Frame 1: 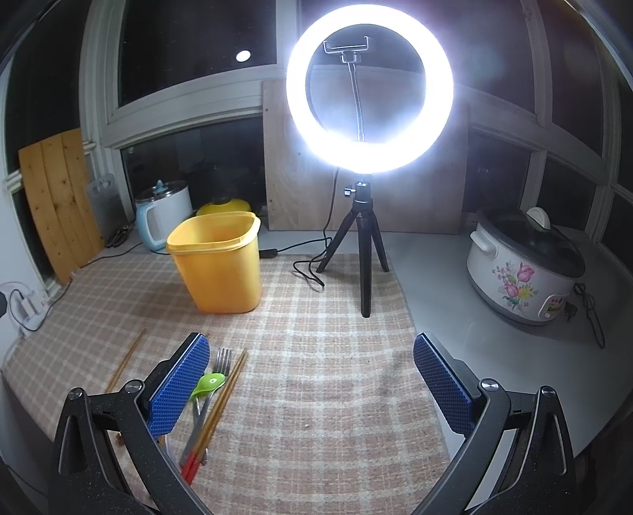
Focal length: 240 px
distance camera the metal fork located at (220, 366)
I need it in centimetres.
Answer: Approx. 30.5 cm
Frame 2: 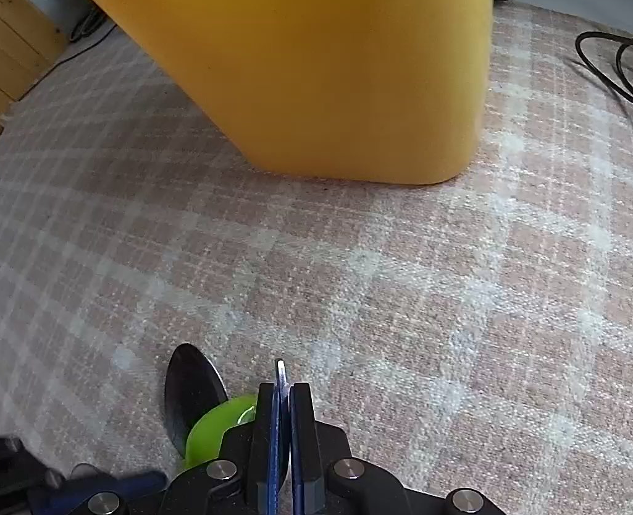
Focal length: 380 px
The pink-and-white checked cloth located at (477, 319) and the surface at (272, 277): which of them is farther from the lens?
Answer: The surface at (272, 277)
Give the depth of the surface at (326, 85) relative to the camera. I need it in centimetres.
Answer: Approx. 11.3 cm
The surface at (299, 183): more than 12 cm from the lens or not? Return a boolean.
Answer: True
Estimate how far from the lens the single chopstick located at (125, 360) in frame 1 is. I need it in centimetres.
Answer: Approx. 28.9 cm
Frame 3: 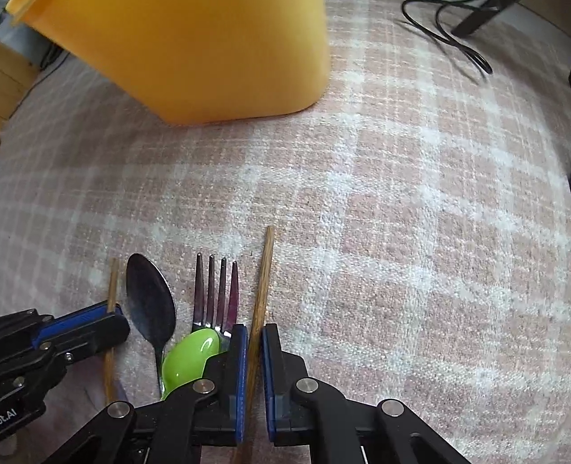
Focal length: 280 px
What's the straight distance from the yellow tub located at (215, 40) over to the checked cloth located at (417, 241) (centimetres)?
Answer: Approx. 12.6 cm
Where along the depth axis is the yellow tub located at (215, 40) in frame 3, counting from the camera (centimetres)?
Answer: Approx. 9.2 cm
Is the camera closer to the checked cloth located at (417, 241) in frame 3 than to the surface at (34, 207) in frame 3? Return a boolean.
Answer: True
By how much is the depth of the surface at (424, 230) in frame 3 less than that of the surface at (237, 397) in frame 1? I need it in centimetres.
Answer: 14.6 cm
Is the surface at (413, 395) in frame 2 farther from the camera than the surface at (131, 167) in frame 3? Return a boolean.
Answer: False
